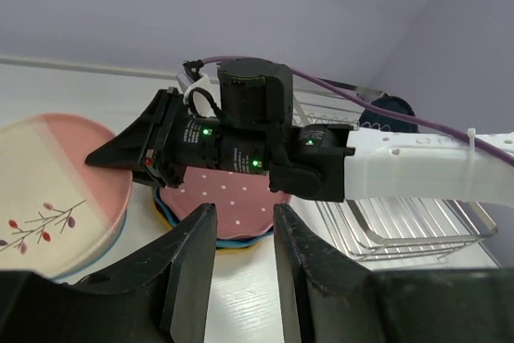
### Camera-to-maroon-pink dotted plate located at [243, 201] range?
a) 13.9 centimetres
b) 27.0 centimetres
c) 52.2 centimetres
d) 7.2 centimetres
c

